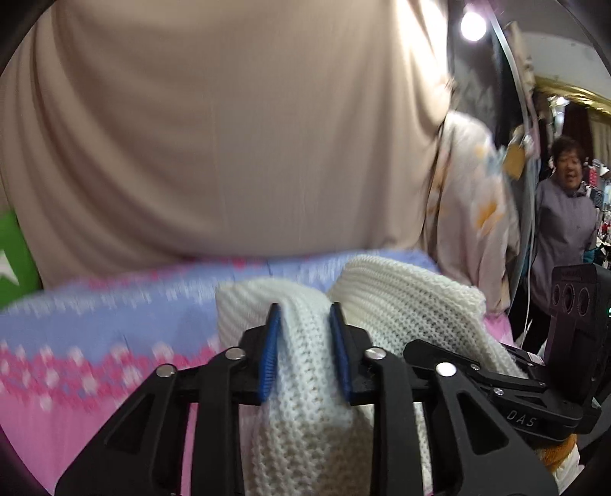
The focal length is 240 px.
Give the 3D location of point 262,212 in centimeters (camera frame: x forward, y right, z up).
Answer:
(50.5, -9.3, 8.0)

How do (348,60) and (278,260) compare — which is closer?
(348,60)

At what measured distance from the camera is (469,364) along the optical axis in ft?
0.30

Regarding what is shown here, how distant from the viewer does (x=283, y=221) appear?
21.24 inches

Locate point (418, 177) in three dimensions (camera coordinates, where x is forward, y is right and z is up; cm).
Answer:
(65.8, 35.9, 22.5)

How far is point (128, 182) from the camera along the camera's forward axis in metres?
0.34

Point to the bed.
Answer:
(95, 336)

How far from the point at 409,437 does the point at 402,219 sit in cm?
70.1

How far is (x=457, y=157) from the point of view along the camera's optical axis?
579 millimetres

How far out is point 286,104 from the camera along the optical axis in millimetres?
403

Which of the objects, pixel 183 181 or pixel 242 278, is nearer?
pixel 183 181

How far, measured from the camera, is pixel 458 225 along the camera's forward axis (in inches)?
23.79

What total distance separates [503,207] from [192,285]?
84.6cm

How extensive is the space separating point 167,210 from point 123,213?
0.11 metres

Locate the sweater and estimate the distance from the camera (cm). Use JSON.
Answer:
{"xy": [301, 366], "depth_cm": 8.5}

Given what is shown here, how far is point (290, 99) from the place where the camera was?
400mm

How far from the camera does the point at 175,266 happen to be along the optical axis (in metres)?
0.54

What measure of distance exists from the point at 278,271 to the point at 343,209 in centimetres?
22.9

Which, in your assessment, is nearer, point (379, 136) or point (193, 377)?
point (193, 377)
